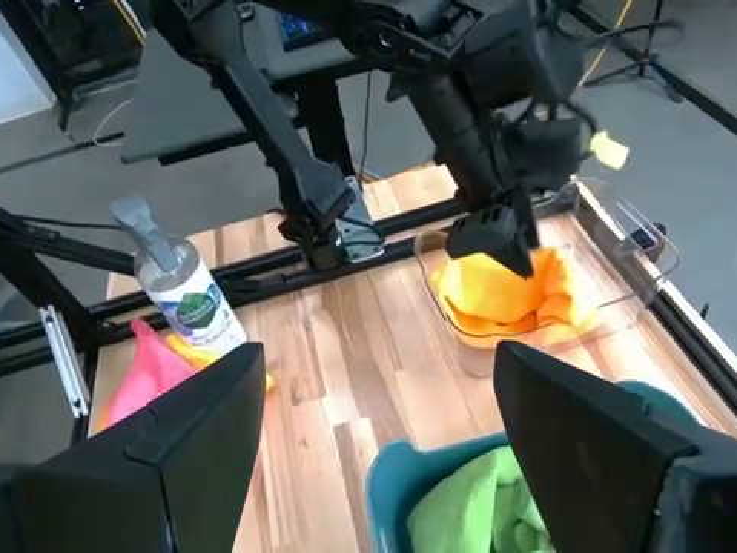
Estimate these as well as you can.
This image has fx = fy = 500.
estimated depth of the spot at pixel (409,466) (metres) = 0.460
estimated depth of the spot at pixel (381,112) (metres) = 2.405
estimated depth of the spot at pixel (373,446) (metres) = 0.565
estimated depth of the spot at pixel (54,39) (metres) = 3.070
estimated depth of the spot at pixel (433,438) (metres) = 0.561
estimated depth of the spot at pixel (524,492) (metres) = 0.443
